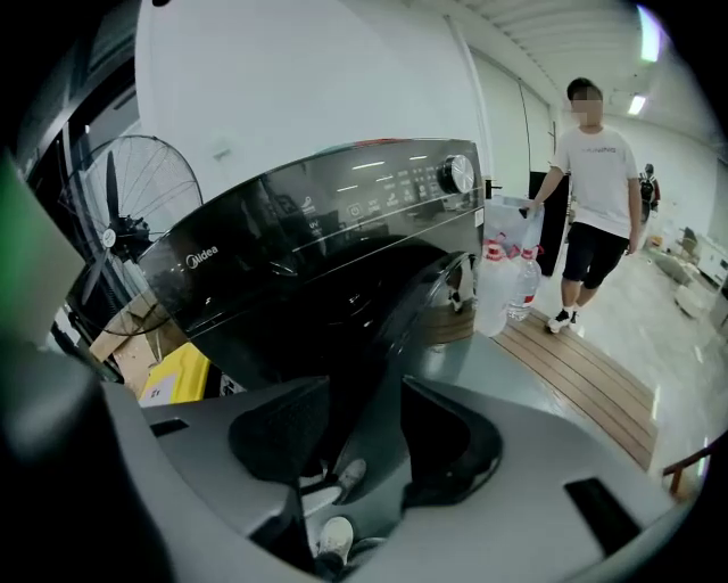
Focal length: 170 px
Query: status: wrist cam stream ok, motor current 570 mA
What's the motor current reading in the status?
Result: The motor current is 570 mA.
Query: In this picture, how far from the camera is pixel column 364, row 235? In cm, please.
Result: 21.0 centimetres.
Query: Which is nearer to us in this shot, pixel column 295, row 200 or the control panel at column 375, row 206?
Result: Pixel column 295, row 200.
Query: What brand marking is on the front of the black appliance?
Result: Midea logo
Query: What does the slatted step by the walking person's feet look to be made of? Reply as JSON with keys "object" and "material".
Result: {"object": "slatted step", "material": "wood or wood-look planks"}
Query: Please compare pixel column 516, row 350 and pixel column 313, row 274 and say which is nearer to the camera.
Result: Pixel column 313, row 274.
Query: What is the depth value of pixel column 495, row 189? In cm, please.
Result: 120.1 centimetres.
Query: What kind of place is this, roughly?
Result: indoor room with white walls
